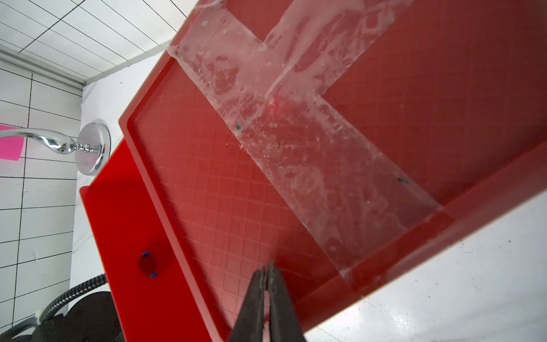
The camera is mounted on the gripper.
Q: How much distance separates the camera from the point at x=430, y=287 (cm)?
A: approx. 24.6 centimeters
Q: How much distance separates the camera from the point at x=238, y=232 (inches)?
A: approx. 4.3 inches
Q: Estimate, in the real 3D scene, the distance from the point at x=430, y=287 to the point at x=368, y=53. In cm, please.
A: approx. 29.3 centimeters
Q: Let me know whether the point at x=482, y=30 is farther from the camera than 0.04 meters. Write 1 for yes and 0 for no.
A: 1
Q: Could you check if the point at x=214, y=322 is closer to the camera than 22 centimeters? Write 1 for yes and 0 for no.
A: 1
